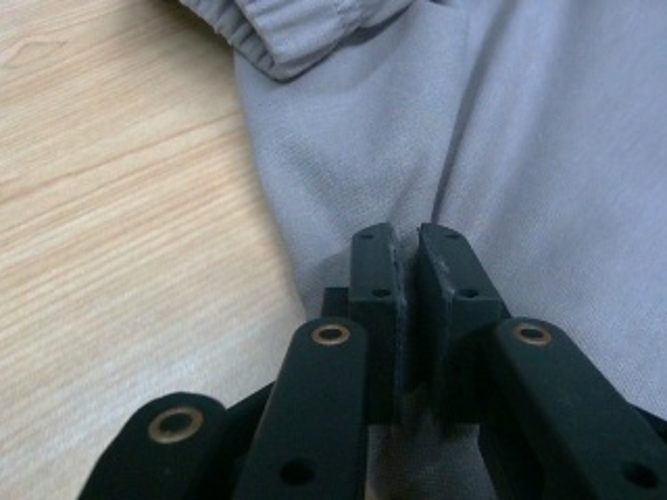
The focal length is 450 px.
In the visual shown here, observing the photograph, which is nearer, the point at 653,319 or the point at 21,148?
the point at 653,319

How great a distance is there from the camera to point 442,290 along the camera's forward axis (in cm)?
7.7

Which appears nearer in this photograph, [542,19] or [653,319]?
[653,319]

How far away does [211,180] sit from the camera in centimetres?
13.5

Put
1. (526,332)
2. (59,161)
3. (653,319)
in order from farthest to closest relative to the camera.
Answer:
(59,161), (653,319), (526,332)

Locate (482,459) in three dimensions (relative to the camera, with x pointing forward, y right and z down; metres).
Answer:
(0.081, 0.028, 0.039)

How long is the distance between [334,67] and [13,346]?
11.9 cm

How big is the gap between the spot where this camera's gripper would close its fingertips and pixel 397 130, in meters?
0.041

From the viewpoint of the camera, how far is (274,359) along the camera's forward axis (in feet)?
0.355

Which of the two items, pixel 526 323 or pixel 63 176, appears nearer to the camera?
pixel 526 323

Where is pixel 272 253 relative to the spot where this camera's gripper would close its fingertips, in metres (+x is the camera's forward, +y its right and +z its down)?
(0.005, -0.033, -0.007)

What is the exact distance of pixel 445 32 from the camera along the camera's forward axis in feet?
0.491

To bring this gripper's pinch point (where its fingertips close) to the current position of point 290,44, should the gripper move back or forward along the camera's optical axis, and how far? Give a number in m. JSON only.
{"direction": "forward", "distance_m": 0.023}

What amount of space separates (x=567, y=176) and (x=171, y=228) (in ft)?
0.359

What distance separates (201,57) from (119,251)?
78mm

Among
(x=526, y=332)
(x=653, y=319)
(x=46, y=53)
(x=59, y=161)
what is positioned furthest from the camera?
(x=46, y=53)

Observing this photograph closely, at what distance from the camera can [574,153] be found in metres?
0.125

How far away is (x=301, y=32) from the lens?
136 millimetres

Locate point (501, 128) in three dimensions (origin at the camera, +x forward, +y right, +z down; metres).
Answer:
(0.132, 0.050, -0.036)

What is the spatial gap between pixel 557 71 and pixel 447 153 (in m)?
0.062

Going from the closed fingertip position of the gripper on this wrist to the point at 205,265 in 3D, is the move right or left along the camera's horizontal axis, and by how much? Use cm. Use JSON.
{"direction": "left", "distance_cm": 5.1}

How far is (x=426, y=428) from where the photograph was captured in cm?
8.4

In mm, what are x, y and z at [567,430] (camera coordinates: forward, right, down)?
(51, 27, 21)

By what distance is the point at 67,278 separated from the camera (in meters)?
0.122

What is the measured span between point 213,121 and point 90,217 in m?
0.046

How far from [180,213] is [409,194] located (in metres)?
0.064

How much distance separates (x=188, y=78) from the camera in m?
0.157
